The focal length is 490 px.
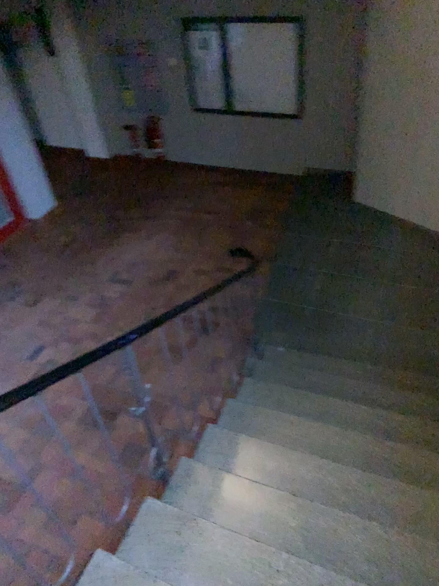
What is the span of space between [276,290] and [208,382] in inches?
46.4

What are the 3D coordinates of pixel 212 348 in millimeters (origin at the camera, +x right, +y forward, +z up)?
(-55, 4562, -573)

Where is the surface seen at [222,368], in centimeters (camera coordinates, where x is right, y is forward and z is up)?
(3, 432, -73)

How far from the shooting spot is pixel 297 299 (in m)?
4.66

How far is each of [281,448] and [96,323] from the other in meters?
2.95

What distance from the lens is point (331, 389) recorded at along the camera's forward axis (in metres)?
3.31

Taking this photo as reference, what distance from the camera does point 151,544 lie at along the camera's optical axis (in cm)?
182

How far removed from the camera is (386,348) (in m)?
3.98

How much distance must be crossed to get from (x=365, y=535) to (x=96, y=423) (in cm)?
261

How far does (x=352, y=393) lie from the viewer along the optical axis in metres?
3.25

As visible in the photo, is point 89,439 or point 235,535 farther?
point 89,439

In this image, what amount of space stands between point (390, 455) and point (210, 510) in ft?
3.58

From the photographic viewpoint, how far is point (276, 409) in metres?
2.94

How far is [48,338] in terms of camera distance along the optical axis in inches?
190

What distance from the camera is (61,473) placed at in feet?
12.1

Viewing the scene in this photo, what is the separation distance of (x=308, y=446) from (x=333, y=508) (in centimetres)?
47

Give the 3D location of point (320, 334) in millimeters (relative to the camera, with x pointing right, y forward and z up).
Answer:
(882, 4223, -411)

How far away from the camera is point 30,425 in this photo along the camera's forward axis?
13.4ft

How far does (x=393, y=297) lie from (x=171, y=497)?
10.5ft
